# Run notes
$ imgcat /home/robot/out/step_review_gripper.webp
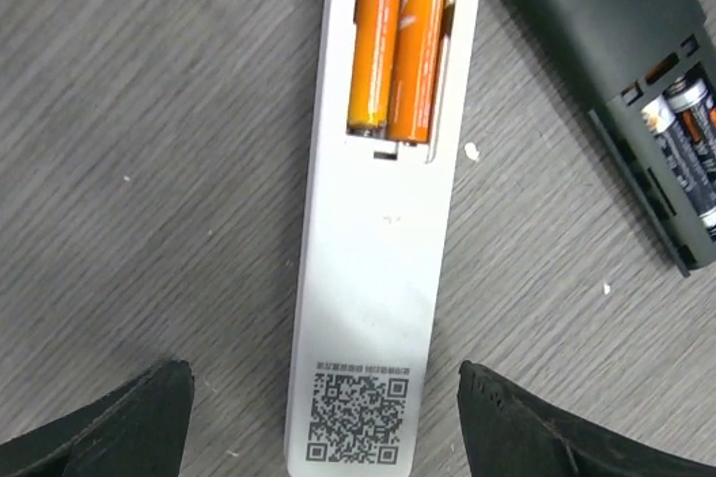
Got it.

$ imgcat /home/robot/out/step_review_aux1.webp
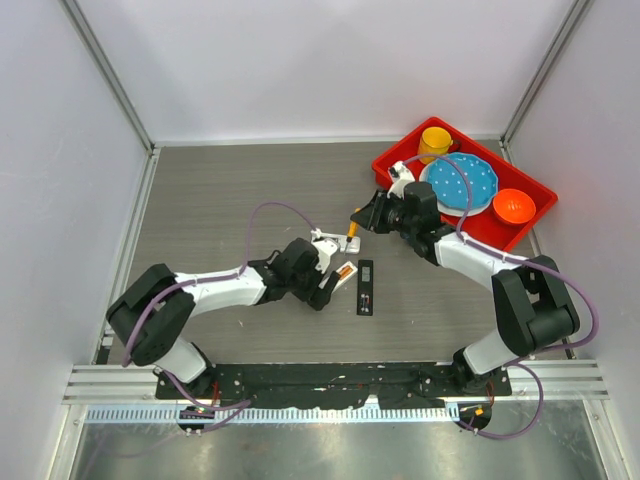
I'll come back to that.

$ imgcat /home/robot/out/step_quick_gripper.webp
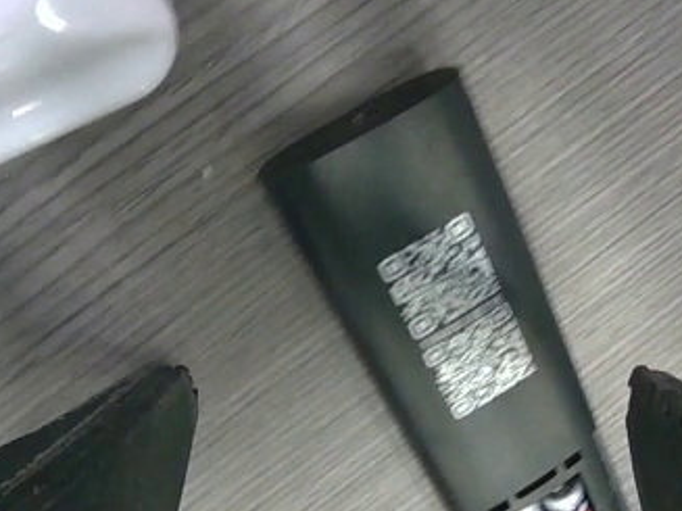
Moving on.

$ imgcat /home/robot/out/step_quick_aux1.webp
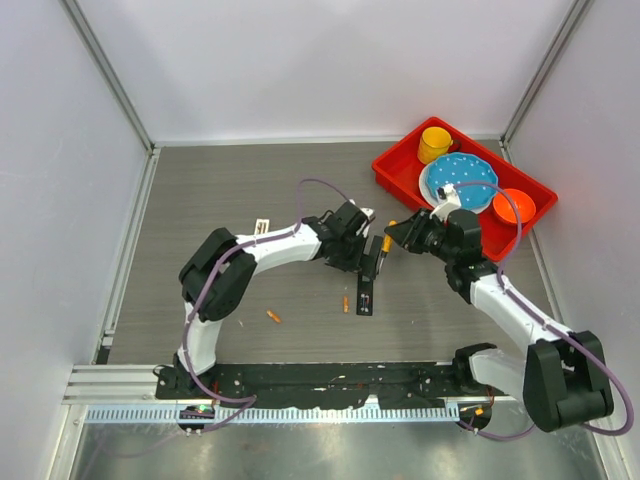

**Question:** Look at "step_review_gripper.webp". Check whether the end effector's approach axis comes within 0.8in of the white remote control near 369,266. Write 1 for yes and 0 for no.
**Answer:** 0

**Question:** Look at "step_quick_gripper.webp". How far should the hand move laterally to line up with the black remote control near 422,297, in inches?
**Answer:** That's 0.1in to the right.

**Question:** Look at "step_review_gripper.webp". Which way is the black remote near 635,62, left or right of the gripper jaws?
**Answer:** Right.

